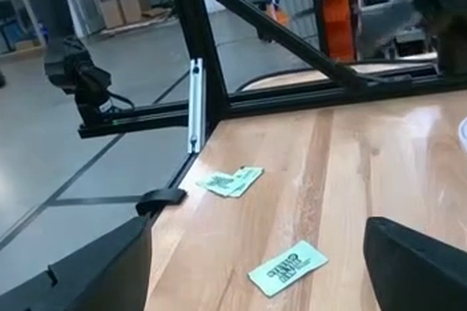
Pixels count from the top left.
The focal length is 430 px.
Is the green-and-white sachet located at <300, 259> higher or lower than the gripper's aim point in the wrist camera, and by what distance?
In the end effector frame, the vertical misalignment between the approach axis and the green-and-white sachet located at <300, 259> is 15.2cm down.
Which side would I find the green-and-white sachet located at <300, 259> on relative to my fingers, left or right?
To bring the tool in line with the green-and-white sachet located at <300, 259>, nudge it right.
